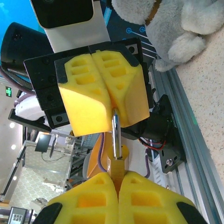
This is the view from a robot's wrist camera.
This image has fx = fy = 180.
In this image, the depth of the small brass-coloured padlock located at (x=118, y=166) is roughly 8.3 centimetres.
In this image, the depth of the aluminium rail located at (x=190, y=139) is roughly 34.8 centimetres.
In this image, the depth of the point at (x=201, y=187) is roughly 28.6 centimetres.
